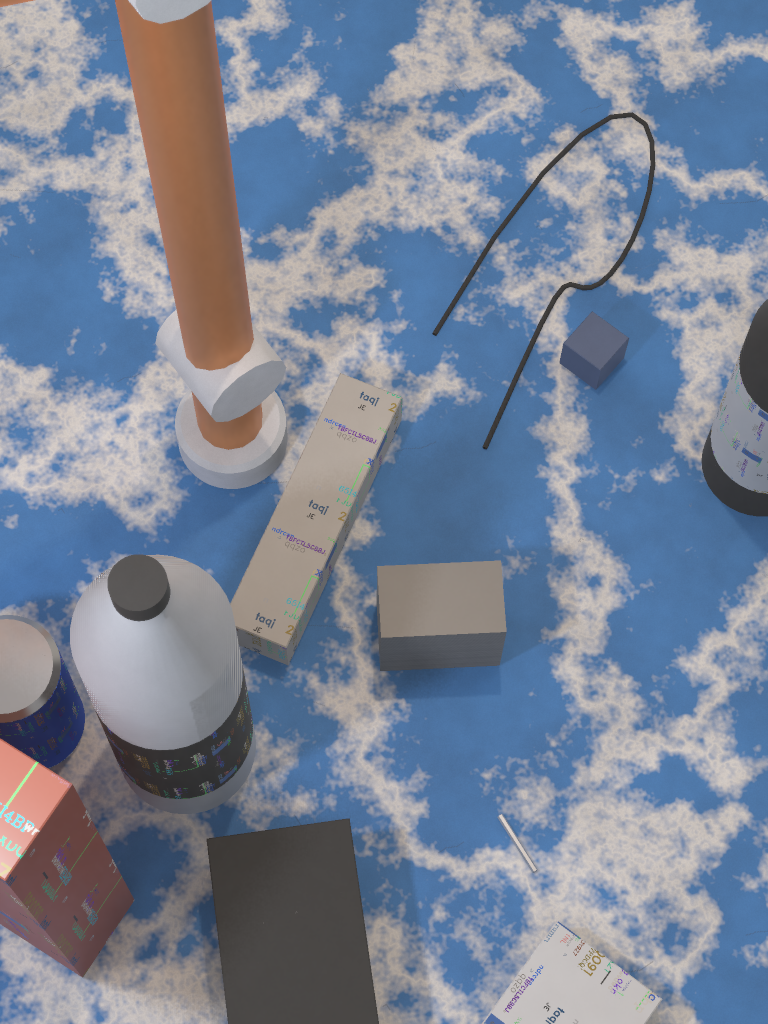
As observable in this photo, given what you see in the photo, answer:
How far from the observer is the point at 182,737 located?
1.138 metres

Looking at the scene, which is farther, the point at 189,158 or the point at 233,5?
the point at 233,5

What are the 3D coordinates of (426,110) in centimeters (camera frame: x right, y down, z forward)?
(3.1, -29.0, 149.1)

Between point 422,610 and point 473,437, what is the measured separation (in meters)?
0.167

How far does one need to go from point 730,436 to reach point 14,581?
1.554ft

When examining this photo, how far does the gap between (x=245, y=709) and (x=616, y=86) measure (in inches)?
22.52

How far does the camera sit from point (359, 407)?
1.362 meters

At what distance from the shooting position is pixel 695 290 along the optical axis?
1.439 meters

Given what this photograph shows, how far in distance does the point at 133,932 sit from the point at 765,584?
466 millimetres

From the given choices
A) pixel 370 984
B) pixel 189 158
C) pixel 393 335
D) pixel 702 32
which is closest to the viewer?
pixel 189 158

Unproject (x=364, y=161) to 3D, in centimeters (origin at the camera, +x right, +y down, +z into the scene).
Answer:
(-1.4, -25.0, 147.5)

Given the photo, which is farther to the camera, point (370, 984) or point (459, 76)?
point (459, 76)

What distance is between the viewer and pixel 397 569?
128.7 centimetres

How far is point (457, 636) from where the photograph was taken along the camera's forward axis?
4.187 ft

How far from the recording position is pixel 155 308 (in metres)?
1.430

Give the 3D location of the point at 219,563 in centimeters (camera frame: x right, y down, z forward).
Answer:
(-10.8, 3.4, 136.2)

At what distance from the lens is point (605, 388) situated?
4.630 feet

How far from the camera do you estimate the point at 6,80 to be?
1497mm

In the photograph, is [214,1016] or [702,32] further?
[702,32]

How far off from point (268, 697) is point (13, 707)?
0.192m

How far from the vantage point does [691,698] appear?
133.1 cm

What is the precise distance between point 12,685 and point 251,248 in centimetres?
39.7

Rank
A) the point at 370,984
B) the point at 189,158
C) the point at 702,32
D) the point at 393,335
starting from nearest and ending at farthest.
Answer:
the point at 189,158 < the point at 370,984 < the point at 393,335 < the point at 702,32
